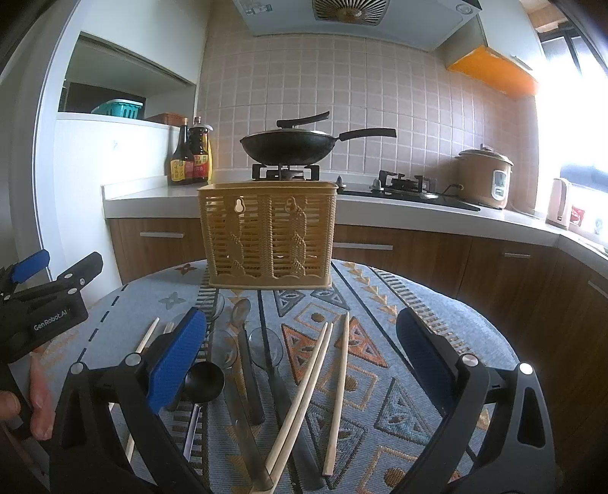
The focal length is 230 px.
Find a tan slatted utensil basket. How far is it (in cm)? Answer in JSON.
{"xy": [266, 234], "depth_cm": 29.9}
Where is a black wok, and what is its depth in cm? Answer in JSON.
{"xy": [290, 146], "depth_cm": 60.7}
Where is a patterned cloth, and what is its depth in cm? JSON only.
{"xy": [389, 421], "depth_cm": 14.0}
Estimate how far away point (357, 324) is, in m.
0.261
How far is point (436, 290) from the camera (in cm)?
52.3
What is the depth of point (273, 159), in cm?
65.5
